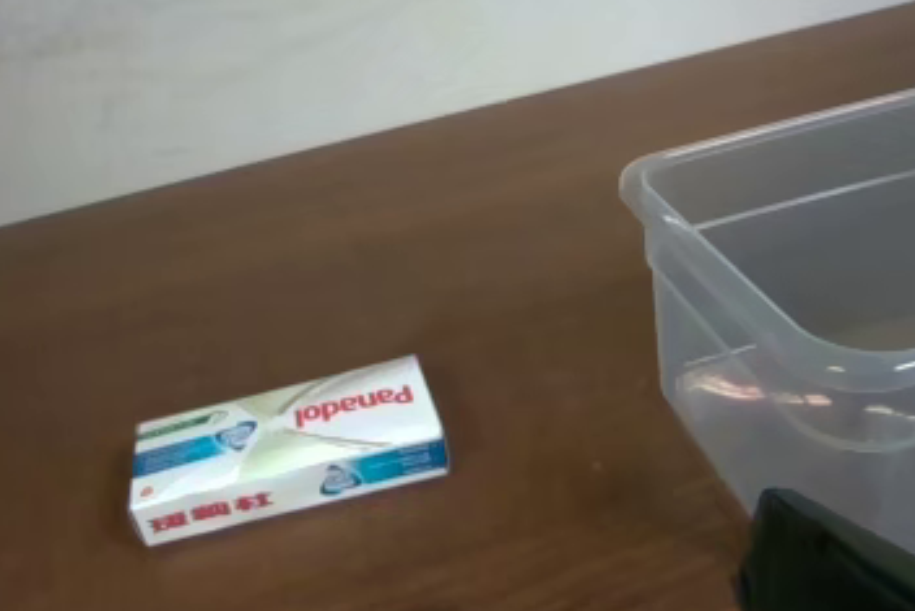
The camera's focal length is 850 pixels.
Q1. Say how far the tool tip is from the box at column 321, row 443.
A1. Looks like 23.5 cm.

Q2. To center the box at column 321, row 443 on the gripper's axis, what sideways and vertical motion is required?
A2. The sideways and vertical offset from the gripper's axis to the box at column 321, row 443 is 0.9 cm to the left and 14.1 cm down.

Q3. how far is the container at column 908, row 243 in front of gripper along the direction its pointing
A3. Roughly 22.7 cm.

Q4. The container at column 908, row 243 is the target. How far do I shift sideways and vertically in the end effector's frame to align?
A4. Shift 22.4 cm to the right and 7.4 cm down.

